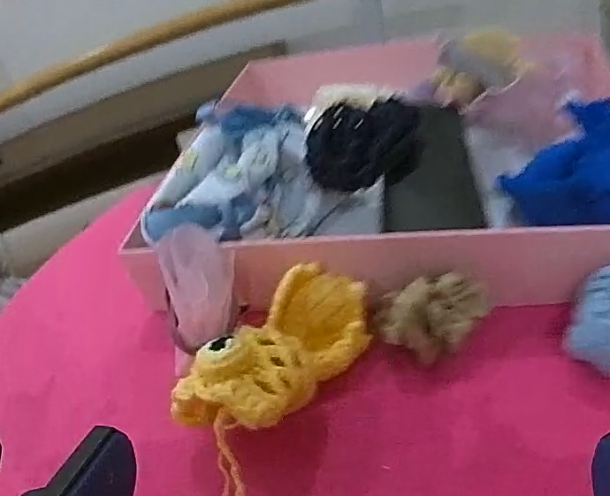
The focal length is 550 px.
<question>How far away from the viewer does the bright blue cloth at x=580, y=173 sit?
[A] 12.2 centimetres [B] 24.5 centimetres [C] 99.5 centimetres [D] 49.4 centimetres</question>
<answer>[B]</answer>
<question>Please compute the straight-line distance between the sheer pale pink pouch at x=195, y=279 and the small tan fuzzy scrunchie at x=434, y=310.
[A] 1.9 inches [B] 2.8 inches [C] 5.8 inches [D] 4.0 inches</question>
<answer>[D]</answer>
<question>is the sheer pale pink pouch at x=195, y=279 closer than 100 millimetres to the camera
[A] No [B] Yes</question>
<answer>[A]</answer>
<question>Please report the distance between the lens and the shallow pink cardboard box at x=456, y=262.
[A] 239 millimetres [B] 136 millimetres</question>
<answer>[A]</answer>
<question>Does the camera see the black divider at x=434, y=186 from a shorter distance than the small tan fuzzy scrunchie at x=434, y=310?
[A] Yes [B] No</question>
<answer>[B]</answer>
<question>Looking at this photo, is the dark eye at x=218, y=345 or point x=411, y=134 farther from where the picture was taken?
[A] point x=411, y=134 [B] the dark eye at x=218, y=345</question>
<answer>[A]</answer>
